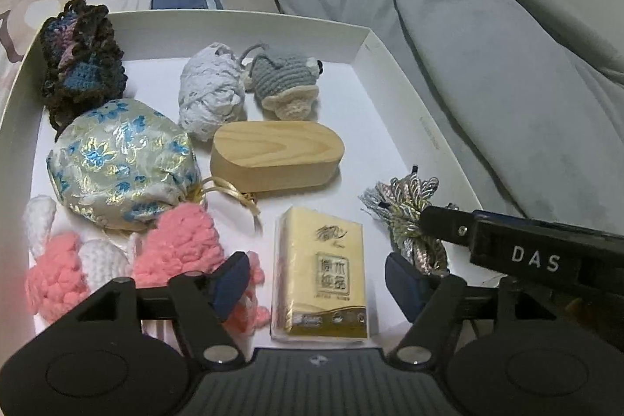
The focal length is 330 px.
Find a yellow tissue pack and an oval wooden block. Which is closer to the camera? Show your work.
Yellow tissue pack: at (319, 303), depth ≈ 16.9 cm
Oval wooden block: at (258, 156), depth ≈ 19.6 cm
Compare the depths: 16.9 < 19.6
Answer: yellow tissue pack
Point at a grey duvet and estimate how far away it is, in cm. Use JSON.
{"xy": [553, 130], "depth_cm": 22.1}
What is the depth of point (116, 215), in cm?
15.0
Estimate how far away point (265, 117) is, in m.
0.257
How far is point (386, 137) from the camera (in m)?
0.303
